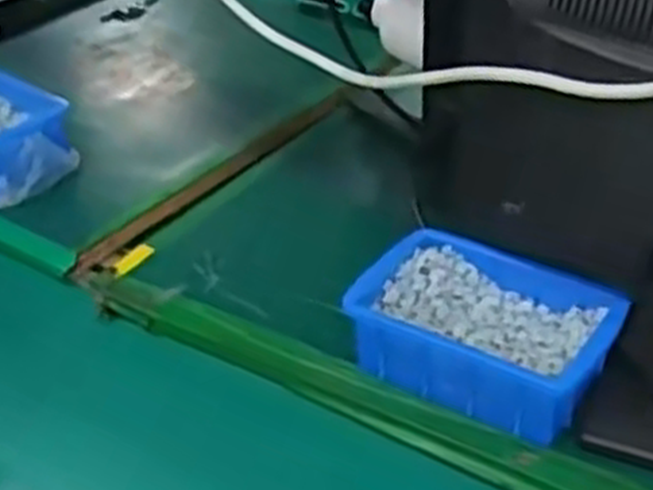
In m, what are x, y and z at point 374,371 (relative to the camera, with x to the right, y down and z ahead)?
(0.029, 0.077, 0.588)

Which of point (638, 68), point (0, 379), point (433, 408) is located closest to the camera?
point (638, 68)

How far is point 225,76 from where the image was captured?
3.267 ft

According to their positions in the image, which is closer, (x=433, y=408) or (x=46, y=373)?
(x=433, y=408)

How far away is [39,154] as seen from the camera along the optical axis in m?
0.78

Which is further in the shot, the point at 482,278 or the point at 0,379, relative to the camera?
the point at 0,379

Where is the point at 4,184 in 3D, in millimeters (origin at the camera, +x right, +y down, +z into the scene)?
(-245, -46, 771)

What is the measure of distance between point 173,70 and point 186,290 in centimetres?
39.1

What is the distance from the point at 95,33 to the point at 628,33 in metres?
0.69

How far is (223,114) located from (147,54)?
11.3 centimetres

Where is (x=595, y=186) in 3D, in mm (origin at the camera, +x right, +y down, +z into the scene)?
(151, -33, 540)

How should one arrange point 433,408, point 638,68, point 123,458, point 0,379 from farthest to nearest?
point 123,458
point 0,379
point 433,408
point 638,68

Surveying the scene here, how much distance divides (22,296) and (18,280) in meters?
0.01

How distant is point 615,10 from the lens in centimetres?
50.4

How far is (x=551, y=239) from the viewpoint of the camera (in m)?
0.57

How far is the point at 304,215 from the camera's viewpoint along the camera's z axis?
0.74 metres

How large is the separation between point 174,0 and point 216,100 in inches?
7.54

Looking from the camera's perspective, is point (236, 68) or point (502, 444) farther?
point (236, 68)

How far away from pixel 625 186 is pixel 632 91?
5.9cm

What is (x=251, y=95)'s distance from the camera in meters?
0.98

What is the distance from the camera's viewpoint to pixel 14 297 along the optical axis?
81.9 cm

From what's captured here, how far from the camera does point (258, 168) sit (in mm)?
785

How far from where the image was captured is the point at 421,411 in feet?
1.88
